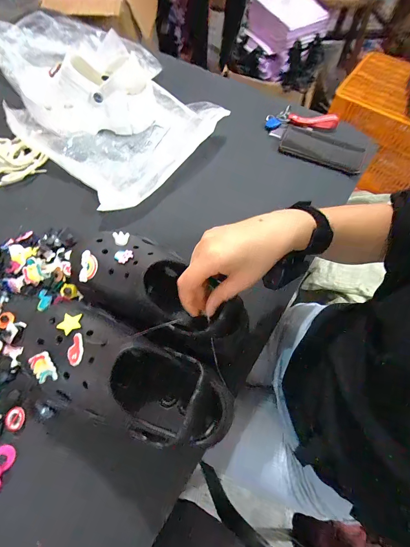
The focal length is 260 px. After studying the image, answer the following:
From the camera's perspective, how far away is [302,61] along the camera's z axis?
123.5cm

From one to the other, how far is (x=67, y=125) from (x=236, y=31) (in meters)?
1.115

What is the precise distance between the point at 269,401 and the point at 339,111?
1.577 metres

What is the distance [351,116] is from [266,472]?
5.811 ft

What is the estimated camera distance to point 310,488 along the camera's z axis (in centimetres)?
41.5

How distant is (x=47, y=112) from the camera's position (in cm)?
51.5

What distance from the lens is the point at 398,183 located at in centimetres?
137.0

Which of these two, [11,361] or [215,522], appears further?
[215,522]

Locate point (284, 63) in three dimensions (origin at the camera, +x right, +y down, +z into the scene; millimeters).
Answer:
(353, -925, 1206)

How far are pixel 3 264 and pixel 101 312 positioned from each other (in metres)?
0.215

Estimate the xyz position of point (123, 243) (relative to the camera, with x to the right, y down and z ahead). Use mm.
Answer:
(-109, -39, 354)

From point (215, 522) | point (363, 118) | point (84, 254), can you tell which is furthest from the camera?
point (363, 118)

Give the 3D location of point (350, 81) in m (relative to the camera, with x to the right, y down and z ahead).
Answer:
(0.722, -0.947, 1.343)

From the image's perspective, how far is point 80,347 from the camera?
0.279 metres

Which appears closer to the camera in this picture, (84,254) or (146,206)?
(84,254)

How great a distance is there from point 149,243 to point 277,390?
1.184ft

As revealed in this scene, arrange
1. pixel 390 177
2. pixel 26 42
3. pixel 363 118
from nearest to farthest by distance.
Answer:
pixel 26 42 → pixel 390 177 → pixel 363 118

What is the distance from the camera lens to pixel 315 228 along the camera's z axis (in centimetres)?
27.7

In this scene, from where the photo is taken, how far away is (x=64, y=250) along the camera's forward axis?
0.433m

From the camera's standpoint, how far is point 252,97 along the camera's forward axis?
691 millimetres

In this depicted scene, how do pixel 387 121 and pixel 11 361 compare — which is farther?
pixel 387 121

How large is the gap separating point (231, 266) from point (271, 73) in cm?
137.1

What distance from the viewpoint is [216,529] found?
0.543 m
